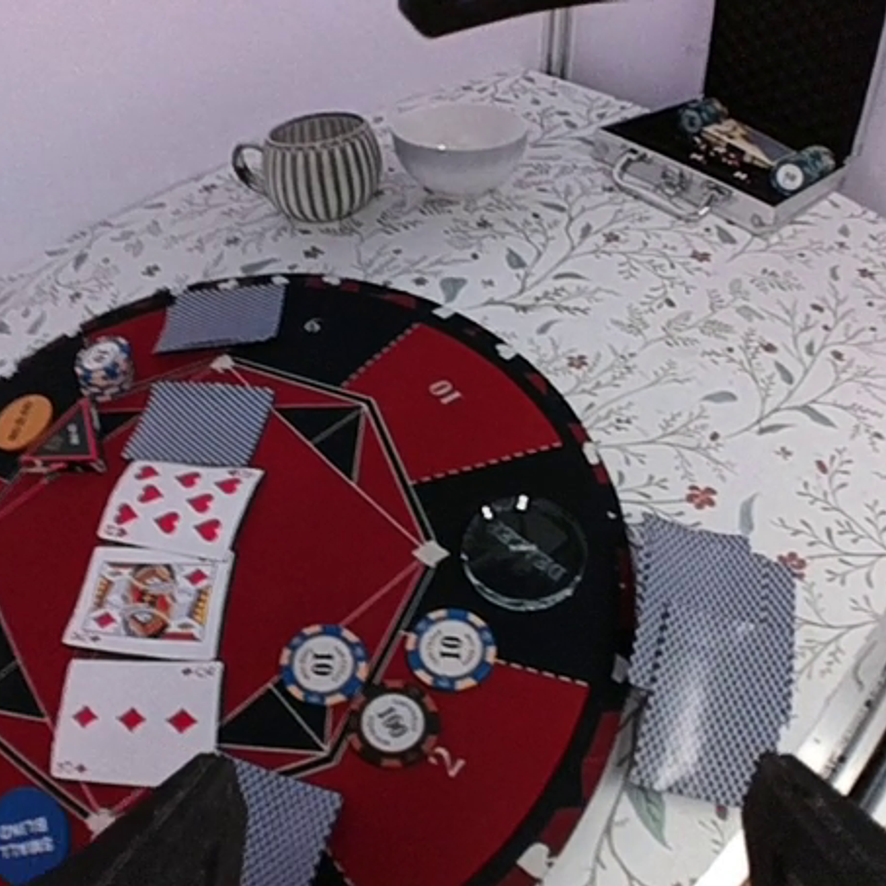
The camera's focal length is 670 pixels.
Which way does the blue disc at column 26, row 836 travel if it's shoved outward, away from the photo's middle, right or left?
left
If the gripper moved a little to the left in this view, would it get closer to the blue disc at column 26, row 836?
yes
